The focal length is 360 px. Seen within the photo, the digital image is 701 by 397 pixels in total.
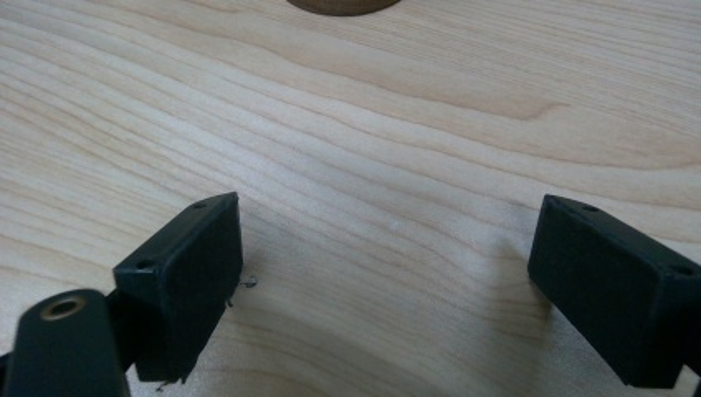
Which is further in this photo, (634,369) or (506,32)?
(506,32)

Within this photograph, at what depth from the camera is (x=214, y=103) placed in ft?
0.429

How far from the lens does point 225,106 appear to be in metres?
0.130

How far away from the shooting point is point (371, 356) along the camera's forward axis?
0.092 metres

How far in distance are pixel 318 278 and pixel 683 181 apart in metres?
0.120

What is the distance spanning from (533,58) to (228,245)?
5.19 inches

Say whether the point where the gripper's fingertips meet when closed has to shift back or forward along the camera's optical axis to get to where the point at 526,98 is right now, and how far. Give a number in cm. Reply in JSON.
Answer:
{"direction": "forward", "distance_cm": 1.8}

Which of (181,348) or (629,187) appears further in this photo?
(629,187)

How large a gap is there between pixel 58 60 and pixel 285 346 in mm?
145

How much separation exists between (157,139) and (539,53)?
147 millimetres

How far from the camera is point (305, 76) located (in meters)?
0.136

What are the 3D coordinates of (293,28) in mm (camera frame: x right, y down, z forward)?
(-23, -70, 148)

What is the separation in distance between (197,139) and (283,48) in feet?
0.168

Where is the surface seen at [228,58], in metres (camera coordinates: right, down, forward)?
(-0.048, -0.055, 0.141)

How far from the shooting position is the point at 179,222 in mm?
74

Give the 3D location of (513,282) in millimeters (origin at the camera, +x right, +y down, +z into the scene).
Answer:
(46, 24, 101)

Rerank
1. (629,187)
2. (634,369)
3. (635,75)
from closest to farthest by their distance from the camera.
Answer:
1. (634,369)
2. (629,187)
3. (635,75)

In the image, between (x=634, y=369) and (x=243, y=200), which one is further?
(x=243, y=200)

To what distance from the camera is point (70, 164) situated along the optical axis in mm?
119

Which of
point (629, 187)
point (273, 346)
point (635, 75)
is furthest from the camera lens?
point (635, 75)

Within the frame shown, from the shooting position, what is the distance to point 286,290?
0.100 m

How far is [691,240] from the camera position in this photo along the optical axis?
10.6 centimetres

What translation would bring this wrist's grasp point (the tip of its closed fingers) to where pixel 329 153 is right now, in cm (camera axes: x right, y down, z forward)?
(-1.6, -2.2, 0.8)

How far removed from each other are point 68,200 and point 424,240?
0.367 ft

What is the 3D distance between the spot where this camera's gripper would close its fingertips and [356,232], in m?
0.009

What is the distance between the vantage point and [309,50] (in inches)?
5.61

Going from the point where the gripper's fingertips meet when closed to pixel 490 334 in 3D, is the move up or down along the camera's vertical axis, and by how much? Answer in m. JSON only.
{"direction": "down", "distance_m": 0.030}
